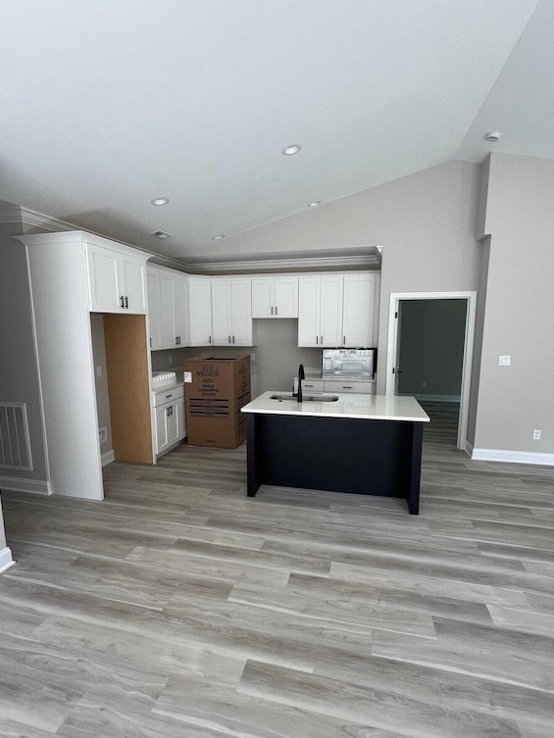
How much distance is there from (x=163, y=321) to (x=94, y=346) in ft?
3.00

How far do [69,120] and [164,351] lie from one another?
11.3 feet

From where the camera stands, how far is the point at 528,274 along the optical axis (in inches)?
171

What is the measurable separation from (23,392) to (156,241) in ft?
7.68

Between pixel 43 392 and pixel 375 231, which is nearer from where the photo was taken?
pixel 43 392

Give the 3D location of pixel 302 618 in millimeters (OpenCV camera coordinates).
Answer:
(139, 1377, 2094)

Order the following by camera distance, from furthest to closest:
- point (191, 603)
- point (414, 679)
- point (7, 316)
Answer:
point (7, 316) > point (191, 603) > point (414, 679)

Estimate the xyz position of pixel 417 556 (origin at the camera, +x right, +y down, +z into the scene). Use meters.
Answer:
(0.98, 1.31, 2.70)

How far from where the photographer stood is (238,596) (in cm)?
227

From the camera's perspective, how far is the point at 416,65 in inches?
108

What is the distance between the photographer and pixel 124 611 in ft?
7.01

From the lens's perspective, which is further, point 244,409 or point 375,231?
point 375,231

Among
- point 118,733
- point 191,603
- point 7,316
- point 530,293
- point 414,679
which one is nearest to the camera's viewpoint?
point 118,733

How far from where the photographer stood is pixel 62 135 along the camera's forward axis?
251cm

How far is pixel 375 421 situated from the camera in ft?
11.5

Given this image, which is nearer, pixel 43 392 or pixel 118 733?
pixel 118 733

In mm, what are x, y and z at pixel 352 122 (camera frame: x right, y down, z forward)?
(604, -1984, 3222)

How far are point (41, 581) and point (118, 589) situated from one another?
0.52 metres

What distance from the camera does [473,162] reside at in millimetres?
4584

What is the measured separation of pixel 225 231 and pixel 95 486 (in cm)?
337

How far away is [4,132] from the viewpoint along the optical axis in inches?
93.0

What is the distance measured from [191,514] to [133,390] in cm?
172

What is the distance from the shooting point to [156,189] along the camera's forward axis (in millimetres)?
3480
